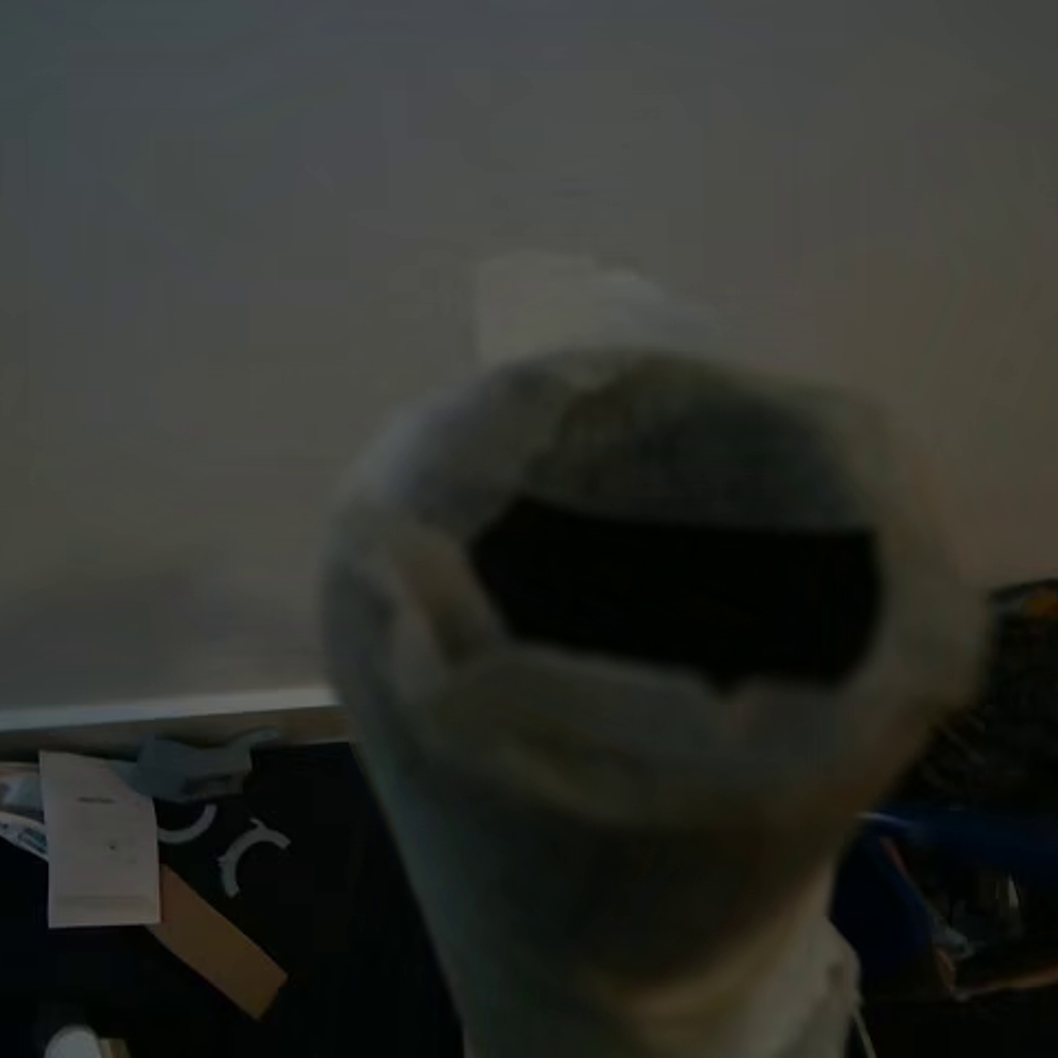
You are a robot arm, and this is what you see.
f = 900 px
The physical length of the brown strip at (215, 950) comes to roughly 12.2 centimetres.
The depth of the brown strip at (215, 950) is 74.4 centimetres.
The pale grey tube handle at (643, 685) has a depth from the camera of 11.0 centimetres.
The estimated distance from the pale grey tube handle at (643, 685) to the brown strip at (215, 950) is 76.2 centimetres.
